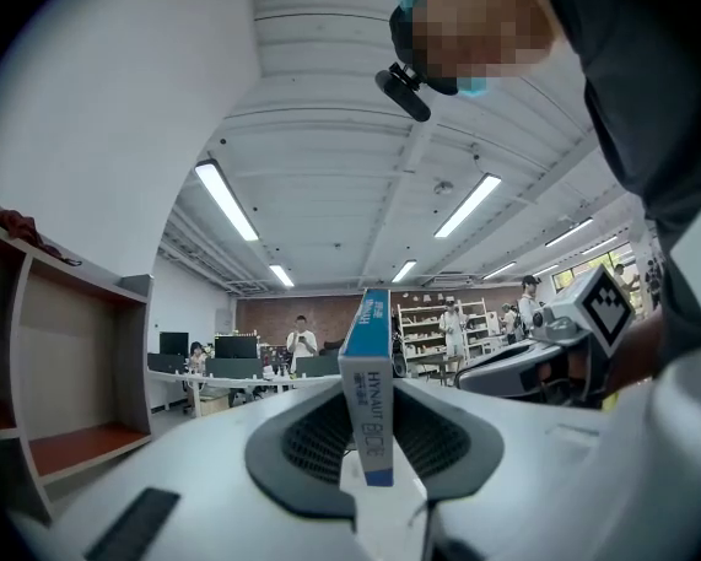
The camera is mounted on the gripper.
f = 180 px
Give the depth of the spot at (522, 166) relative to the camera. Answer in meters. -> Around 1.59 m.
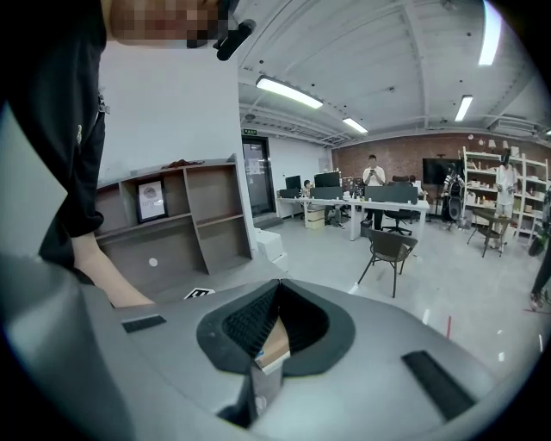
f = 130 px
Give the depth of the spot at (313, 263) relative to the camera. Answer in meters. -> Around 1.80 m.
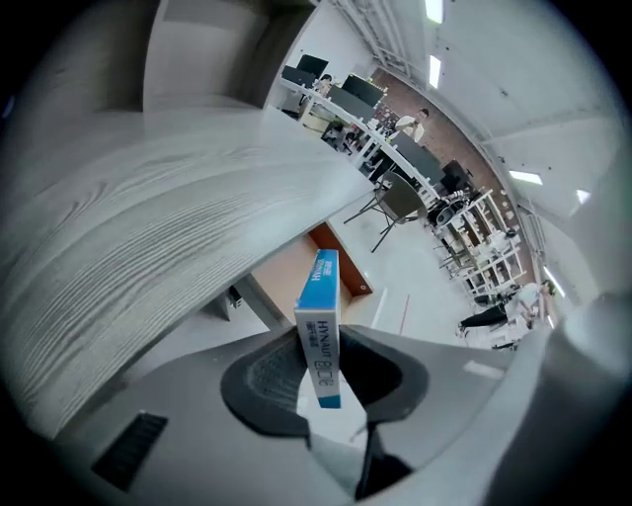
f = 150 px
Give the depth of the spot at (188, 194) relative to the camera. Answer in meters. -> Around 0.09 m.
